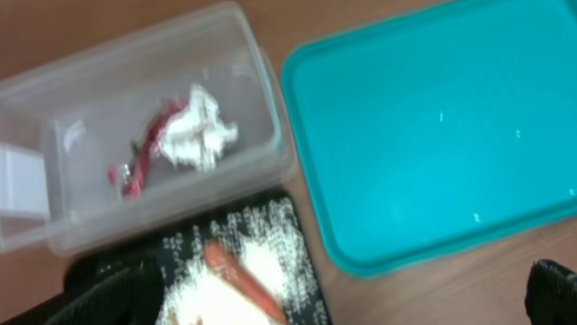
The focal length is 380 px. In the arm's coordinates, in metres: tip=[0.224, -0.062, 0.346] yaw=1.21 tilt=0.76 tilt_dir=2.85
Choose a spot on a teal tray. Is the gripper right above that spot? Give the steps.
Teal tray: at (477, 130)
Spot straight below the gripper: (363, 260)
Error right in the image ~ 0.138 m
Error up in the image ~ 0.152 m
Image right, in the arm's axes = (cos(yaw), sin(yaw)) = (cos(1.21), sin(1.21)) = (0.353, 0.936)
Image up, in the arm's axes = (-sin(yaw), cos(yaw)) = (-0.936, 0.353)
Move = error right * image right + error up * image up = 0.138 * (0.353, 0.936) + 0.152 * (-0.936, 0.353) = (-0.094, 0.183) m
New position = tip + move = (0.224, -0.062) + (-0.094, 0.183) = (0.130, 0.121) m
Distance to move = sqrt((-0.094)**2 + 0.183**2) = 0.206 m
Lined up (within 0.02 m)? 0.206 >= 0.02, so no
